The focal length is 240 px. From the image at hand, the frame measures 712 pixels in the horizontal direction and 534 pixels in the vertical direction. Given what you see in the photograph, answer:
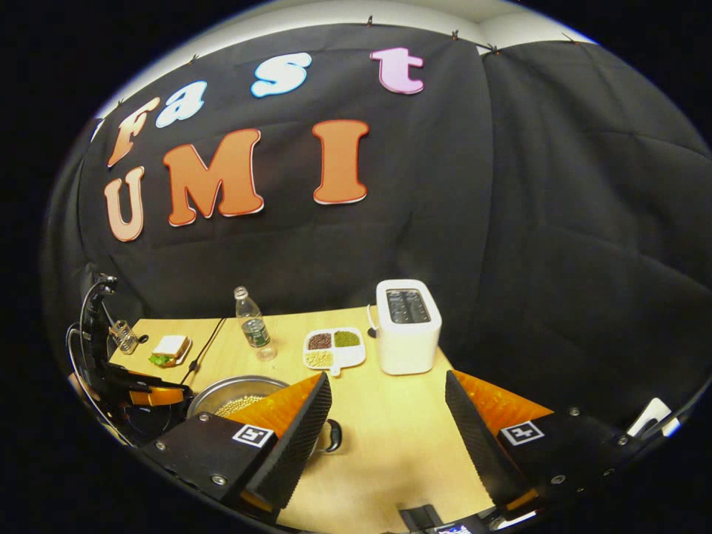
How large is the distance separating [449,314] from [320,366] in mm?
605

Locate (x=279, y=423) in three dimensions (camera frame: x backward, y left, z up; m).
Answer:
(-0.079, 0.035, -0.073)

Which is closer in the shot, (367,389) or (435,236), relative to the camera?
(367,389)

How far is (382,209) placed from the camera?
28.68 inches

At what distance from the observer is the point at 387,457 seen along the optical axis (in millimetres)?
270

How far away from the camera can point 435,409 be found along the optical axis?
1.192ft

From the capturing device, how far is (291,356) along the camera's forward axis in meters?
0.545

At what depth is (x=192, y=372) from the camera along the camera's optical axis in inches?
18.07

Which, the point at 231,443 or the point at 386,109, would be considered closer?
the point at 231,443

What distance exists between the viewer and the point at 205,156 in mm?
540

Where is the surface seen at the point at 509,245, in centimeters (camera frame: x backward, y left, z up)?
(-68.2, -49.3, 9.4)

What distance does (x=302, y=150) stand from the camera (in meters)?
0.610

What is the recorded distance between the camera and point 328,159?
0.636 metres

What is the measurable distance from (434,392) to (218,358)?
53.8cm

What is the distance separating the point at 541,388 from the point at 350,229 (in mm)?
891

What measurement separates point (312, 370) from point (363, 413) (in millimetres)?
170

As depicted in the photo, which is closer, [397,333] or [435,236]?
[397,333]

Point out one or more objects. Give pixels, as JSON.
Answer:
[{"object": "pot", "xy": [233, 393]}]
